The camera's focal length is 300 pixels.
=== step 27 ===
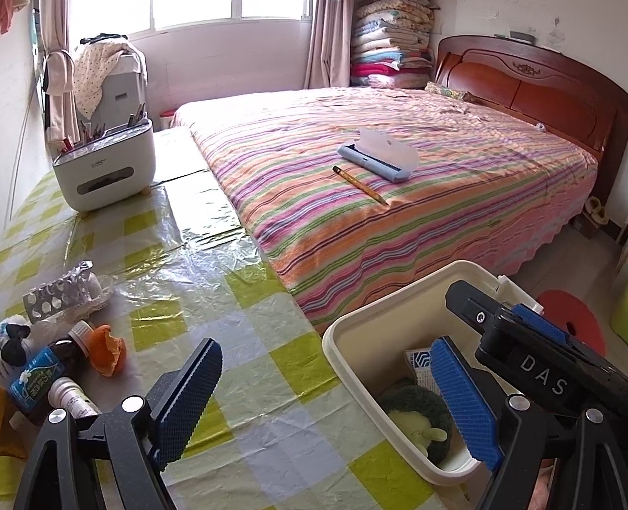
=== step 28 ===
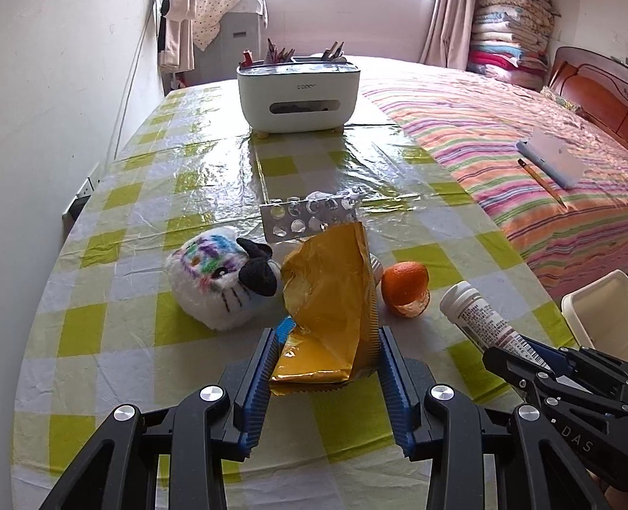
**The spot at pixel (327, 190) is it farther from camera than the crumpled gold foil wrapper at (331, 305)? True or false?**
True

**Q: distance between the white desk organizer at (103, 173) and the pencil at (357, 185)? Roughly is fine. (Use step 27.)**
Around 0.44 meters

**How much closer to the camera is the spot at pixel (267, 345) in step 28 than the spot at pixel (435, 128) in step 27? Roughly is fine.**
0.78 meters

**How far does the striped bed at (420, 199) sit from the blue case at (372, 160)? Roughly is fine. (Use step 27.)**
Around 0.12 meters

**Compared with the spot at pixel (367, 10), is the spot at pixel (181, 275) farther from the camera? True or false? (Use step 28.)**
False

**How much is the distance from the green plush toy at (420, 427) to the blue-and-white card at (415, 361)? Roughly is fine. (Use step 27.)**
Around 0.10 meters

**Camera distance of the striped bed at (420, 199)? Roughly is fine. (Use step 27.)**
Around 0.46 meters

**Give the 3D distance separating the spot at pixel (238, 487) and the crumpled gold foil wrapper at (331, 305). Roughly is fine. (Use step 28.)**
Around 0.14 meters

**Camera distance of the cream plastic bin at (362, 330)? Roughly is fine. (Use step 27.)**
Around 0.27 meters

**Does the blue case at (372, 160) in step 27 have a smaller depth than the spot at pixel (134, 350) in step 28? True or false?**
False

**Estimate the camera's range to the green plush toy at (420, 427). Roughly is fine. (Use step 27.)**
Around 0.26 meters

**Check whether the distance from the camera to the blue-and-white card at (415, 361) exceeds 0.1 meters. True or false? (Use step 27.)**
True

